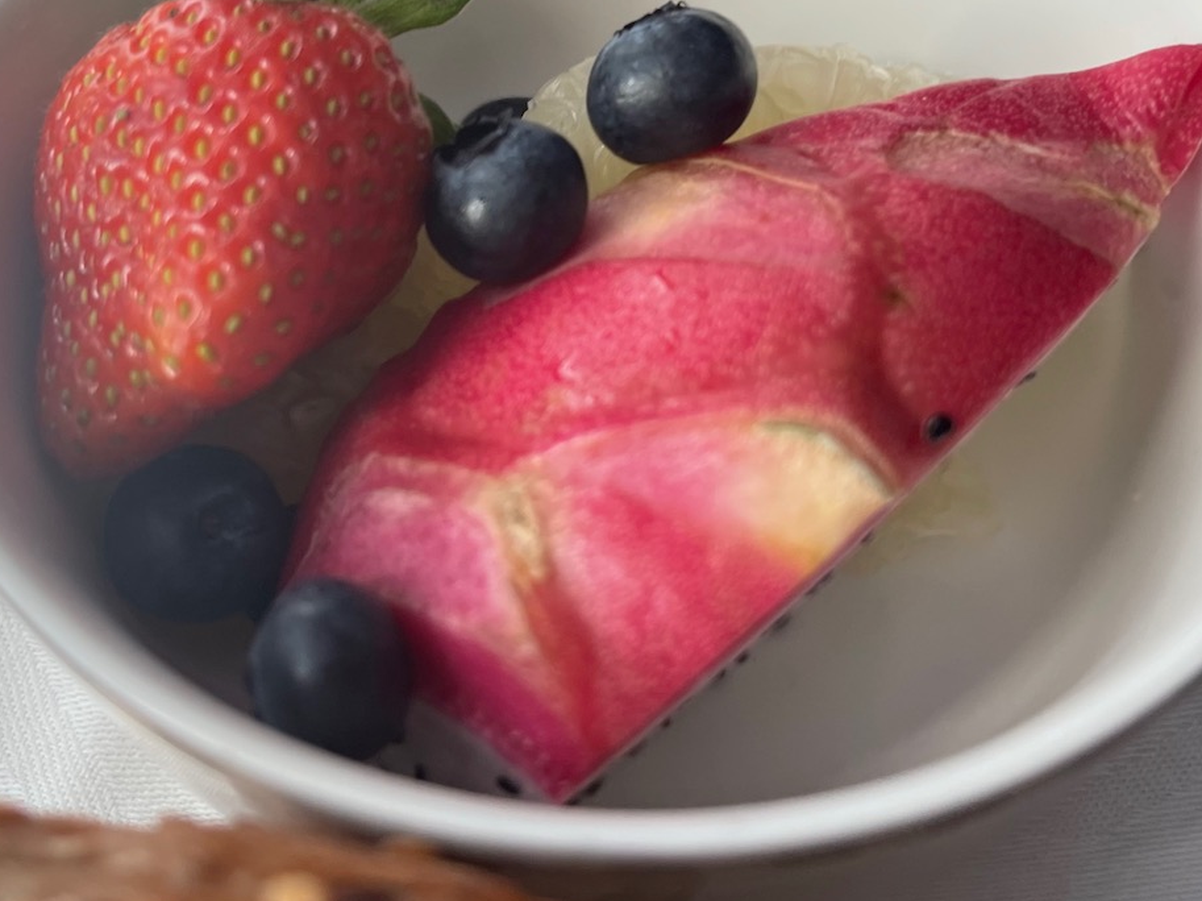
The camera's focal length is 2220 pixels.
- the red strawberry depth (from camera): 0.17 m.
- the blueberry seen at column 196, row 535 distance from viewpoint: 0.18 m.
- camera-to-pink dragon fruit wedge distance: 0.17 m.
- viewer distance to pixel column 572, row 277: 0.18 m.
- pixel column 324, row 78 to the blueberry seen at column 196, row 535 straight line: 0.04 m.
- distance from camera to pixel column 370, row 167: 0.18 m.
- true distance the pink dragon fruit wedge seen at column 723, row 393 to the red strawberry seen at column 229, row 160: 0.04 m.
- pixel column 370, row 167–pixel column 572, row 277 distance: 0.02 m.
